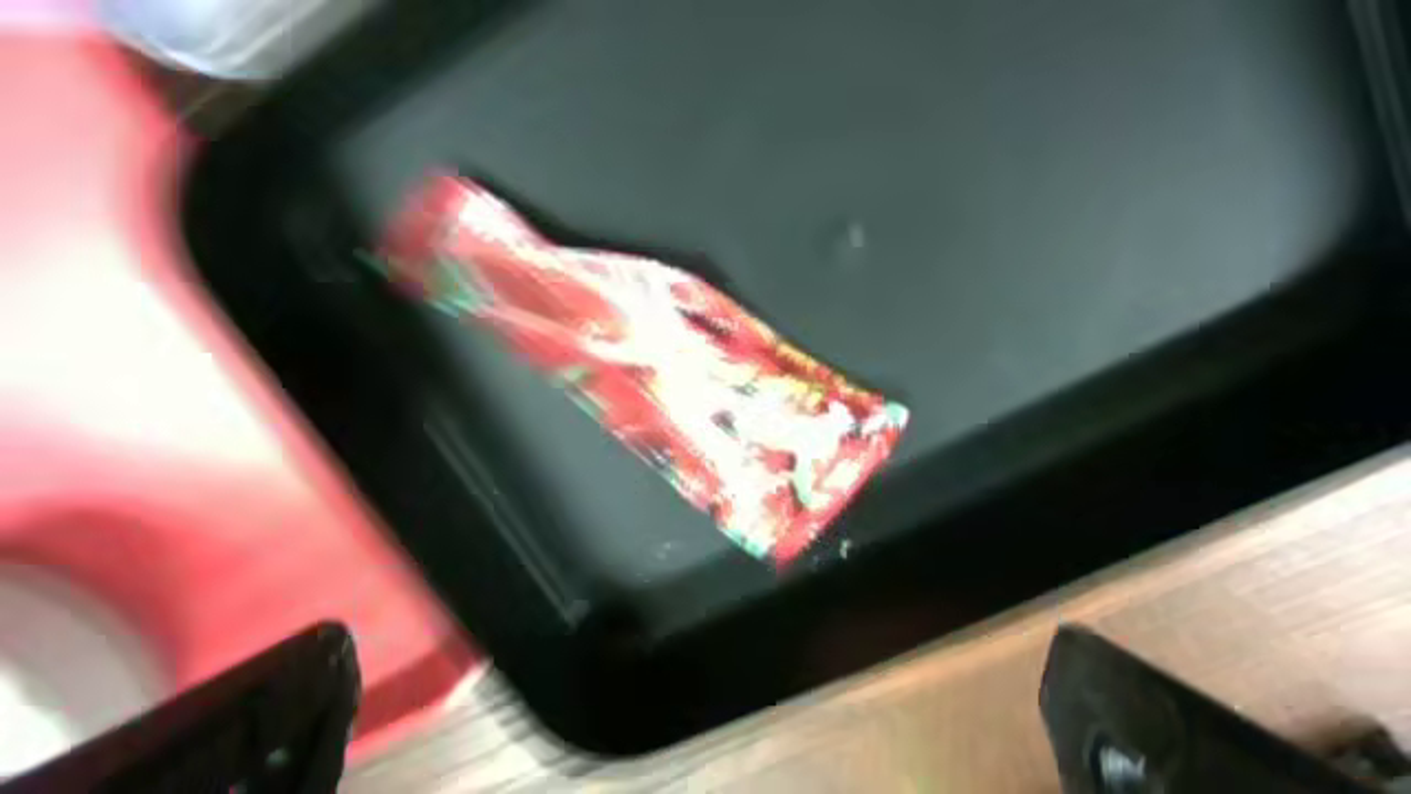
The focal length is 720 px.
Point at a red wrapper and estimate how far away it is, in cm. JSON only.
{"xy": [660, 378], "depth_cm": 18.9}
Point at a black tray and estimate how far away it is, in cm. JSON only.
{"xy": [1037, 199], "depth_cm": 17.3}
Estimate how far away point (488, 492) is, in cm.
20.6
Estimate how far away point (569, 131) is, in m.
0.17
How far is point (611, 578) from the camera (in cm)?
21.5
